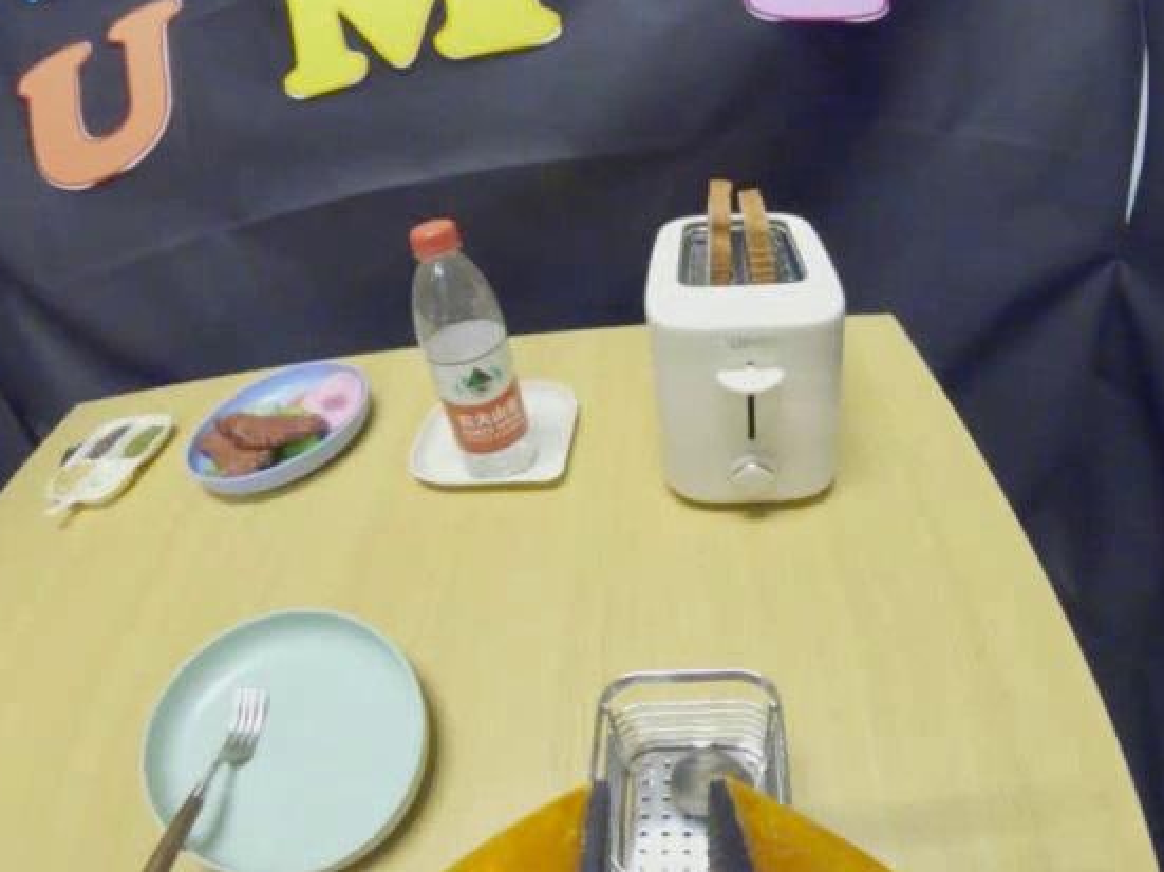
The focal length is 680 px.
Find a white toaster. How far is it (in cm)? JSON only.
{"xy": [740, 332], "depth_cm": 37.9}
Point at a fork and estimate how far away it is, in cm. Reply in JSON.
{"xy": [252, 697], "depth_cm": 36.6}
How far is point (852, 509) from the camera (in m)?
0.475
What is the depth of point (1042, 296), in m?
0.768
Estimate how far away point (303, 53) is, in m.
0.546
